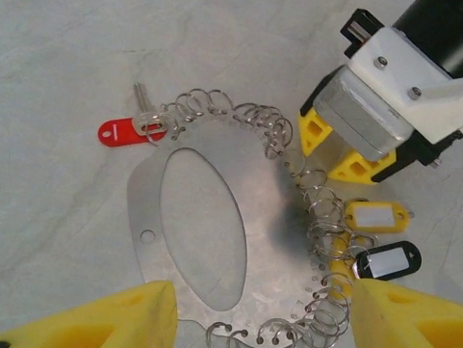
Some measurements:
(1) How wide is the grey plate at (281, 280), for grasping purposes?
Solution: 114 mm.
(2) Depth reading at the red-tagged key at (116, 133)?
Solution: 272 mm.
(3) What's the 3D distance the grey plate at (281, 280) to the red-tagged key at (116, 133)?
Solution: 154 mm.
